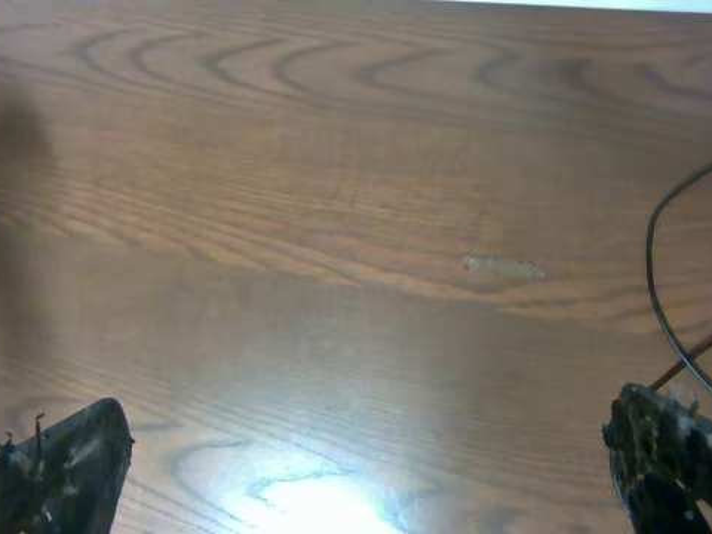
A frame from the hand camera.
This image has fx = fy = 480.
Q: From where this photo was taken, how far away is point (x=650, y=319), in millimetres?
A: approx. 459mm
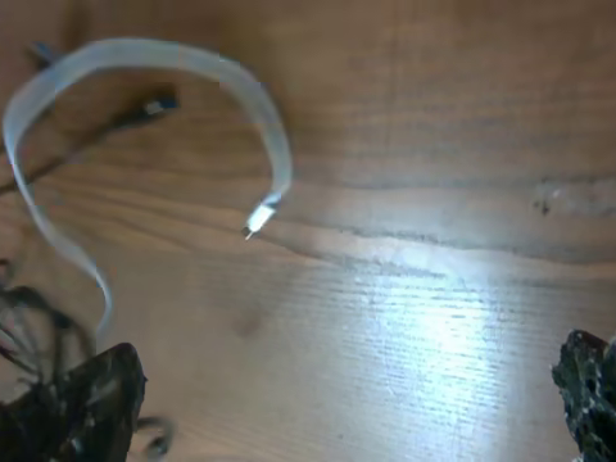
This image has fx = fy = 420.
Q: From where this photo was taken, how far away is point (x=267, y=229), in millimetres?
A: approx. 247mm
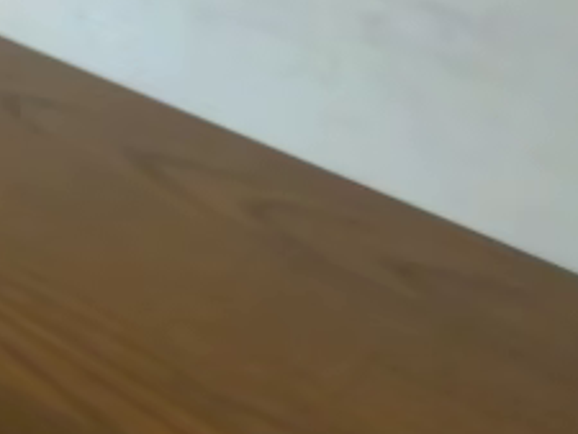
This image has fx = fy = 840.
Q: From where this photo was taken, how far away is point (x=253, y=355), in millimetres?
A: approx. 423mm
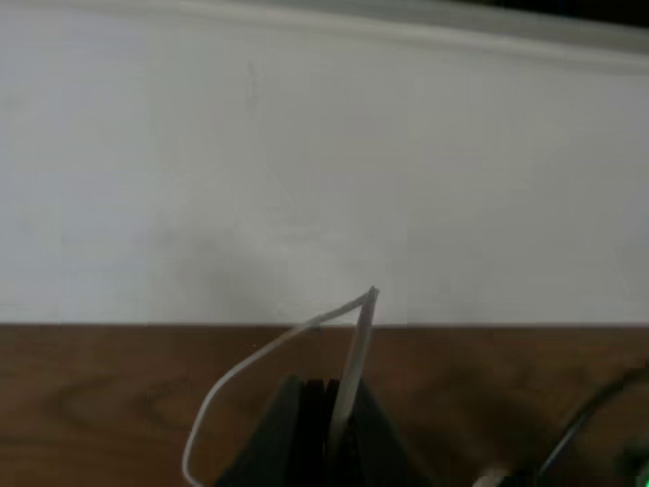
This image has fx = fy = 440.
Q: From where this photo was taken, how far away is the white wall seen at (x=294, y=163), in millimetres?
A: approx. 407mm
